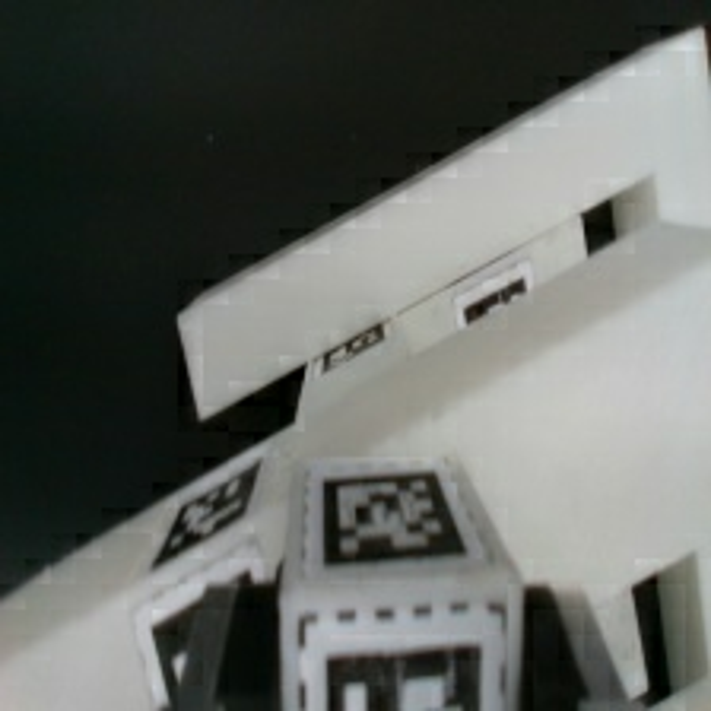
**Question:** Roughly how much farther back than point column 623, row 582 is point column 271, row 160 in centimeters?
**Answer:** The gap is 9 centimeters.

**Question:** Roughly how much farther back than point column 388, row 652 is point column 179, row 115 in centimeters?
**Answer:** The gap is 12 centimeters.

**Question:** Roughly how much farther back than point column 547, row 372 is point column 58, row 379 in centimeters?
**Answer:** The gap is 10 centimeters.

